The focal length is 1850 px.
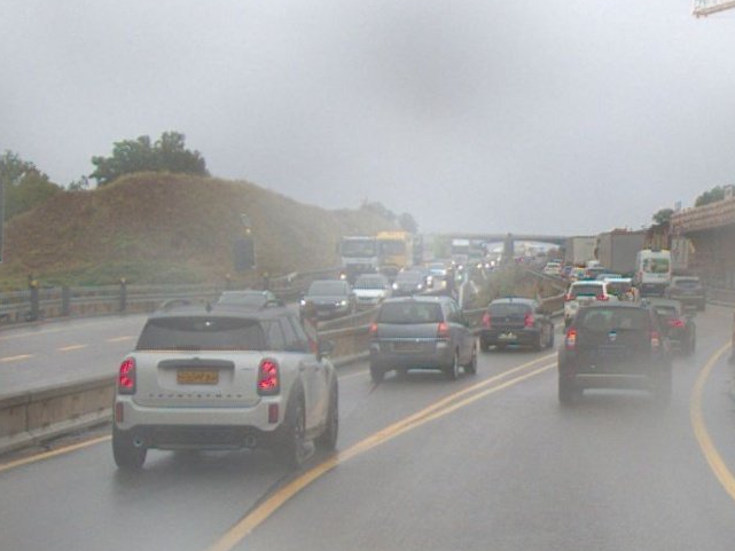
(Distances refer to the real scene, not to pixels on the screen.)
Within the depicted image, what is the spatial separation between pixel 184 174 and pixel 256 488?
2.84 meters

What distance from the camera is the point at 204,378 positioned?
1734cm

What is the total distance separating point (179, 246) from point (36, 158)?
1.48 m

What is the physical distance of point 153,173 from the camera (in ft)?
57.0

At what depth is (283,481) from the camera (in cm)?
1730

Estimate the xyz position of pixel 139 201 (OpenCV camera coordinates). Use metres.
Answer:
(-2.09, -0.66, 17.43)

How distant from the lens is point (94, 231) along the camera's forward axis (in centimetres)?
1742

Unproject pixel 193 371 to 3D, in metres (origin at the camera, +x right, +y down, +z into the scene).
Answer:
(-1.59, 0.85, 17.24)

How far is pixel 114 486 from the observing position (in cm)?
1723

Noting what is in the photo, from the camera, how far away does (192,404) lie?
56.6 ft

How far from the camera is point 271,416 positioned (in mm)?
17323

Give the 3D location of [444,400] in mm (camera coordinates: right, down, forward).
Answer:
(1251, 1941, 30241)

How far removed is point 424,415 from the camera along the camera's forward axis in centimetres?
2674

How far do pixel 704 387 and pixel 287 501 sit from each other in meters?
3.87

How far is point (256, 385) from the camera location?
17.3 metres

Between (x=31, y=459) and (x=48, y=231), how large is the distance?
9.97ft
